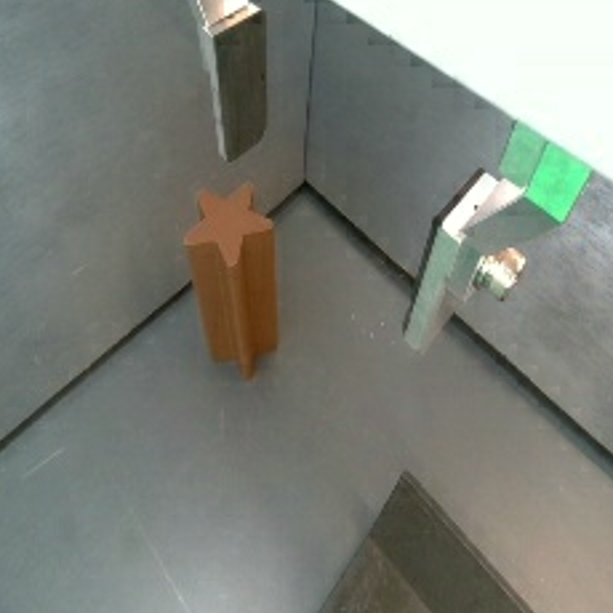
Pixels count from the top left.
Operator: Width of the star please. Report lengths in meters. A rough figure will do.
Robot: 0.05 m
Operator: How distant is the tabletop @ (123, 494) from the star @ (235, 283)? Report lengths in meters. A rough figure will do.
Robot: 0.14 m
